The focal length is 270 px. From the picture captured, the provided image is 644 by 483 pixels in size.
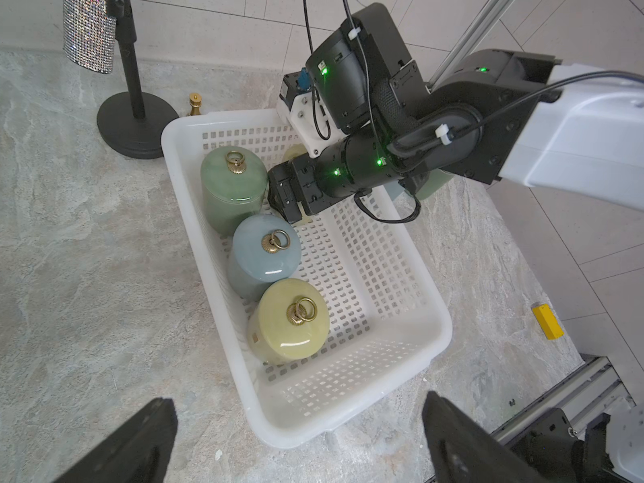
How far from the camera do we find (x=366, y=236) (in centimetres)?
41.6

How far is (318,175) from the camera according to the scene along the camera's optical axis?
327mm

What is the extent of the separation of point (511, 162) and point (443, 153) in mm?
43

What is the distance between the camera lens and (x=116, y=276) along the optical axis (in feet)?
1.00

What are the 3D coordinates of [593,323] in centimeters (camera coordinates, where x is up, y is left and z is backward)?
(-15.6, -54.9, -58.5)

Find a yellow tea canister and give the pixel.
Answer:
[289, 322]

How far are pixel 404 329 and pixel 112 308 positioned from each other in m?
0.36

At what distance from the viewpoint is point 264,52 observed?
0.55 metres

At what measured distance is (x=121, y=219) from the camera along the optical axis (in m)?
0.33

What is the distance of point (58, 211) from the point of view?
30.7cm

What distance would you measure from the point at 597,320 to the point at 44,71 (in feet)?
3.41

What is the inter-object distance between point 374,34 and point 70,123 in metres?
0.41

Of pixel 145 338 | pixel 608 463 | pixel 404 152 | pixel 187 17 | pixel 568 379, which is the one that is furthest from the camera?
pixel 568 379

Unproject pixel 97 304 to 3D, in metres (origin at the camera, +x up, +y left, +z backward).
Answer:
(-0.067, 0.257, -0.288)

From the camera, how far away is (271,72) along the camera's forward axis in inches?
21.96

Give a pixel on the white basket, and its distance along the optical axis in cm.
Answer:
[444,318], 34.0 cm

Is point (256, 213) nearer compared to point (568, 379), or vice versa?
point (256, 213)

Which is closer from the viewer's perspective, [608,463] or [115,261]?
[115,261]

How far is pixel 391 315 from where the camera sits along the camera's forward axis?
0.40m
